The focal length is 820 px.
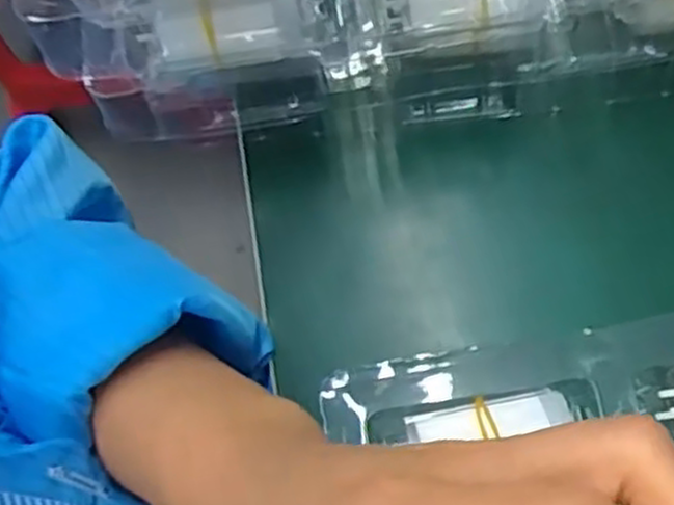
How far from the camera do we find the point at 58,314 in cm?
27.3

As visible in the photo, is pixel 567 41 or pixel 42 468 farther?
pixel 567 41

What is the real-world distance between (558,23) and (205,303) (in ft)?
0.585

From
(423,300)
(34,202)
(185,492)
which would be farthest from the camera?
(423,300)

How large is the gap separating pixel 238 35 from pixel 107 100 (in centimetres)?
5.4

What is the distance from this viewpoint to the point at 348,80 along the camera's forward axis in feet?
1.091

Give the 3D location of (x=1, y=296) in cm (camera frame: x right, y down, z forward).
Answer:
(-10.7, 1.4, 27.8)

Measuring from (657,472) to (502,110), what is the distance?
0.223m

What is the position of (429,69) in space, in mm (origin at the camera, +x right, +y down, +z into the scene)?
(40, -78, 347)

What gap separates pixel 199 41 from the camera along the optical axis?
0.308m

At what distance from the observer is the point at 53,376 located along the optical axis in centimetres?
25.8

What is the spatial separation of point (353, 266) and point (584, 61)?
12.8 cm

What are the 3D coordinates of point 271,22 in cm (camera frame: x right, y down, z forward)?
(-2.4, -8.7, 31.2)

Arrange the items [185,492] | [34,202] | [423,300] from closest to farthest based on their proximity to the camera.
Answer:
[185,492] → [34,202] → [423,300]

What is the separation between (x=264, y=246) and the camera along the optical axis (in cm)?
36.2

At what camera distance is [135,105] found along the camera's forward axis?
31.8 centimetres

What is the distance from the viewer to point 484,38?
33.0 cm

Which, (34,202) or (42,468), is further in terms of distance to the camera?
(34,202)

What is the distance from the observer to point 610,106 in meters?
0.351

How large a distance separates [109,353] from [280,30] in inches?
5.43

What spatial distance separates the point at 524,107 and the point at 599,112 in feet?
0.111

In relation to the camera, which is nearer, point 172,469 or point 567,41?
point 172,469

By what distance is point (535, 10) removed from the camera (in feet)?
1.043
